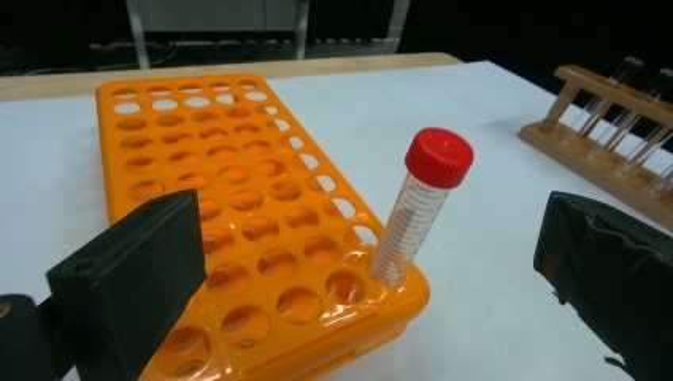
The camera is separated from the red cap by 11.0 centimetres.
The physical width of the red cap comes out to 1.9 centimetres.
